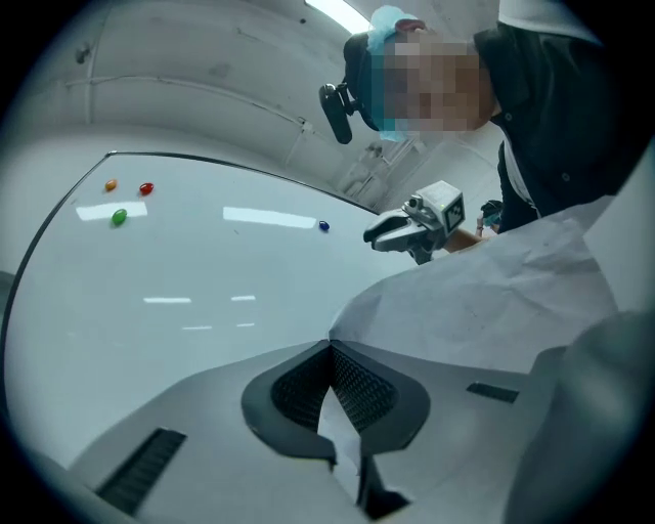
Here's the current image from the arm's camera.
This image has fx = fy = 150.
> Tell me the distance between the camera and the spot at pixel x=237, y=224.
0.261 metres
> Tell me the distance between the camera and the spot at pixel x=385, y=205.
2.452 metres
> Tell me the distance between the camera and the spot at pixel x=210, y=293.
0.176 metres
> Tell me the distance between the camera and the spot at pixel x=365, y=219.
0.578 metres
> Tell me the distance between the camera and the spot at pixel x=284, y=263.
0.266 metres
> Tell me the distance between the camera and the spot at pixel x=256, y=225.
0.282 metres
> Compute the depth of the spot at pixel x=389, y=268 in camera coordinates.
0.464 metres
